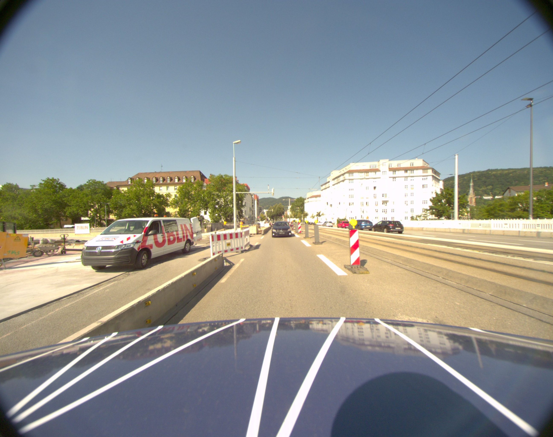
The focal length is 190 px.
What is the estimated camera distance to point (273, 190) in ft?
83.0

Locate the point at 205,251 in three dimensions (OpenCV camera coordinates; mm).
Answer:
(-4104, 1776, 11068)

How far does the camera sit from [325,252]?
9516 millimetres

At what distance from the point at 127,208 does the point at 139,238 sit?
67701 millimetres

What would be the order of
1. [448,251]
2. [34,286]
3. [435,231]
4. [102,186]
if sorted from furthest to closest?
1. [102,186]
2. [435,231]
3. [448,251]
4. [34,286]

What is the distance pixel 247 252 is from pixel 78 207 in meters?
76.8

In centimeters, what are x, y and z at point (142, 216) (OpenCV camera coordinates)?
(-4096, -135, 5886)

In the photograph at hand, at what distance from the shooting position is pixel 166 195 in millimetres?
64535

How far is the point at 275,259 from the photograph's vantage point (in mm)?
8161

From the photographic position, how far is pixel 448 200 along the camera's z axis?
52.0 meters

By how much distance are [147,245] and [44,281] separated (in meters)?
3.12

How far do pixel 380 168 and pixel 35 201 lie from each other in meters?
114

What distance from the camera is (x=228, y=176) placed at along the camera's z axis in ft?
191

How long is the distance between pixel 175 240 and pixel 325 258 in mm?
7125

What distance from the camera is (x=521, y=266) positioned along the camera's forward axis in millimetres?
5533

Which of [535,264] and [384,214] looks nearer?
[535,264]

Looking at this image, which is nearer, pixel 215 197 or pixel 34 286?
pixel 34 286

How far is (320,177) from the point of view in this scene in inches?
992

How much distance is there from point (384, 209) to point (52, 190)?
111m

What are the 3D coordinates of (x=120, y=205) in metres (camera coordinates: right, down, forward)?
(-52.98, -5.01, 65.31)

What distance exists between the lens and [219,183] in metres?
55.1

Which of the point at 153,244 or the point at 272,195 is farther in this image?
the point at 272,195

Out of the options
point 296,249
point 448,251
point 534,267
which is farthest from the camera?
point 296,249
